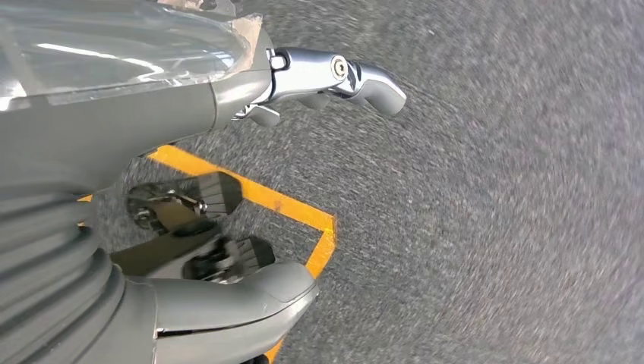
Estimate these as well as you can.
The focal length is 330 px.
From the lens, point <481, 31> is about 0.655 meters away.
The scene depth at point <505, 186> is 0.738 meters.
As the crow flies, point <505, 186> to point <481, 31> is 0.339 meters.
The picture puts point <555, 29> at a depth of 0.679 meters.
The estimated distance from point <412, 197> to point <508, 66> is 0.341 meters.
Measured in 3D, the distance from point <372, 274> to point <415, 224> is 0.144 meters.
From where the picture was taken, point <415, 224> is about 0.713 meters away.
